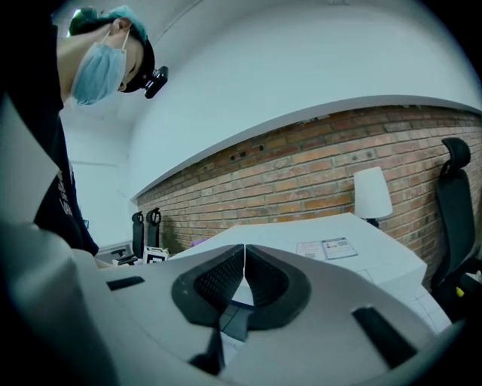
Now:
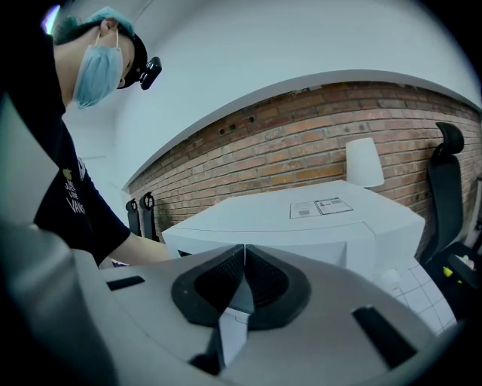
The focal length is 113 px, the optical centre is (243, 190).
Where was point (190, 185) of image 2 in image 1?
[198, 207]
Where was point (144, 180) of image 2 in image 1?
[154, 195]
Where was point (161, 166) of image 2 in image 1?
[171, 185]
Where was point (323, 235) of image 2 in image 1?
hidden
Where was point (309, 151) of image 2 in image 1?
[317, 181]
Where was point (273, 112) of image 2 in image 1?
[282, 142]
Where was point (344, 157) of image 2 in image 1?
[352, 186]
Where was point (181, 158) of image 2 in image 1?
[192, 180]
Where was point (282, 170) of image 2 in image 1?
[290, 199]
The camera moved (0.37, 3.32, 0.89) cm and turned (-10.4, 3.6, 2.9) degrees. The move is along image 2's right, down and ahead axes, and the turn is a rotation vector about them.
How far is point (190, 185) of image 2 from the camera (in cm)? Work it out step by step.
In image 1: (198, 207)
Lens distortion: small
With the camera's turn undone = (198, 207) rotated by (10.4, -3.6, -2.9) degrees = (191, 189)
Shift in y = 189 - 185 = 4 px, too small to triangulate
Depth by eye ≈ 83.3 cm
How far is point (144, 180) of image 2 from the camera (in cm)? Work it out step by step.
In image 1: (154, 195)
Lens distortion: too large to triangulate
Depth by eye ≈ 119.7 cm
